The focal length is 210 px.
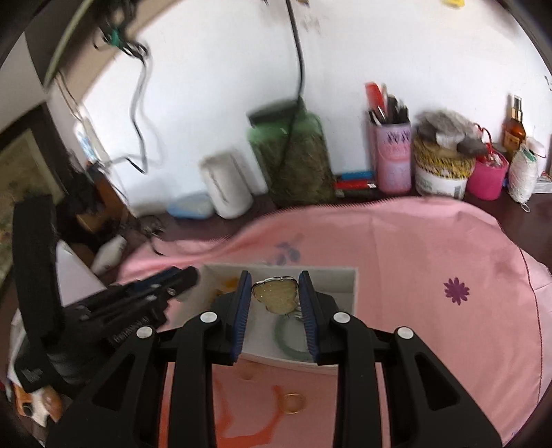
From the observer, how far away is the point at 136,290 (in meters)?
0.15

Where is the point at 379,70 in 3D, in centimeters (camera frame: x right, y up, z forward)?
(15.7, 23.3, 22.6)

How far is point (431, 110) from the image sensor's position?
23.6 cm

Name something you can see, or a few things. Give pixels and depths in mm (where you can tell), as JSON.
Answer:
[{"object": "gold ring", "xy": [293, 402]}, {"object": "green bangle", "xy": [286, 339]}, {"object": "pink cloth", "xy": [431, 262], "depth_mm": 197}, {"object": "pale yellow silver-rimmed stone pendant", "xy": [274, 296], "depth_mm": 126}]

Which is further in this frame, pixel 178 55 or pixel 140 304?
pixel 178 55

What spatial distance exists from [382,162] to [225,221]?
0.987ft

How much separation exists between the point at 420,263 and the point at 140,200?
697 millimetres

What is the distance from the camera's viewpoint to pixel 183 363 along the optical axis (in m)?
0.05

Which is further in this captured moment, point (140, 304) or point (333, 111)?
point (333, 111)

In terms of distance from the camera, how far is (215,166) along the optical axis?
0.35m

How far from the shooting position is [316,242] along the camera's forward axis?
0.28 metres

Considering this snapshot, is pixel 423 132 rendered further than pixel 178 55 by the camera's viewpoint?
No

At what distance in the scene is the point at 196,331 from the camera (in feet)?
0.22

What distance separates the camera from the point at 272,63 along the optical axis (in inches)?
10.17

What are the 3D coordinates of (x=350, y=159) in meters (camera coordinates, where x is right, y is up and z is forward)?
(0.134, 0.118, 0.346)

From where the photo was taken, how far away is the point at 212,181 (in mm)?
359

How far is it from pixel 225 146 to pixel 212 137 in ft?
0.11

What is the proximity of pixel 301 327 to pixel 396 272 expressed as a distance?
123 mm
